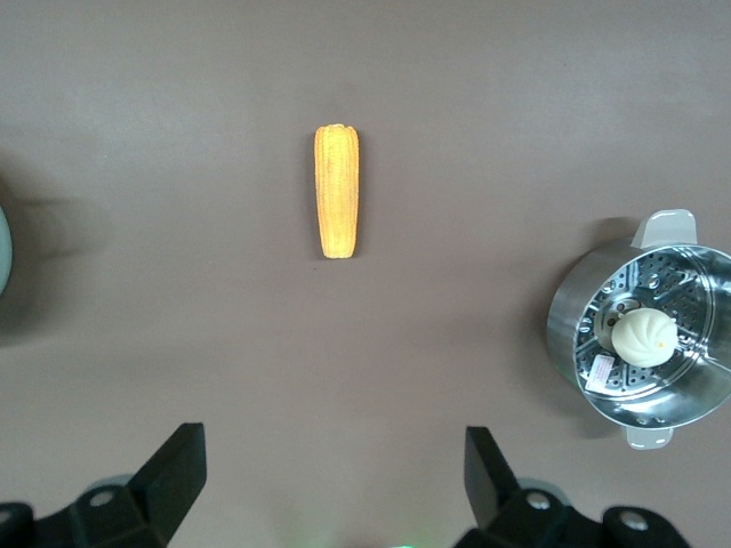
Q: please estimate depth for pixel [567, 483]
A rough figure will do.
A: The camera is 66 cm from pixel [567, 483].
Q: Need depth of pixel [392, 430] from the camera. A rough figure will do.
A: Depth: 63 cm.
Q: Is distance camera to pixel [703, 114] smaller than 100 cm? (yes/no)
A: Yes.
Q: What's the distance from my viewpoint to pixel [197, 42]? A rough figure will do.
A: The camera is 50 cm from pixel [197, 42].
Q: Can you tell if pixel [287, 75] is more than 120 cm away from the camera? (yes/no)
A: No.
